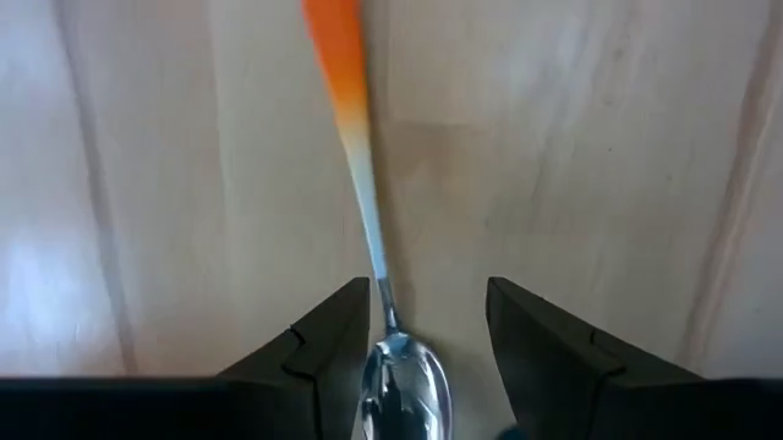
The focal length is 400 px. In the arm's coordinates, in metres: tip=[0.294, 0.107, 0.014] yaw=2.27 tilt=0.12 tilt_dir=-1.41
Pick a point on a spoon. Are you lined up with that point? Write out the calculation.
Spoon: at (366, 209)
Going straight down, the gripper lands at: (433, 258)
Gap right in the image ≈ -0.022 m
Gap up in the image ≈ 0.017 m
Image right, in the arm's axes = (cos(yaw), sin(yaw)) = (cos(2.27), sin(2.27)) = (-0.644, 0.765)
Image up, in the arm's axes = (-sin(yaw), cos(yaw)) = (-0.765, -0.644)
Move = gap right * image right + gap up * image up = -0.022 * (-0.644, 0.765) + 0.017 * (-0.765, -0.644) = (0.001, -0.028) m
Target = tip + move = (0.294, 0.107) + (0.001, -0.028) = (0.295, 0.079) m
Distance to move = sqrt(0.001^2 + (-0.028)^2) = 0.028 m
Lined up (within 0.02 m)? 0.028 >= 0.02, so no
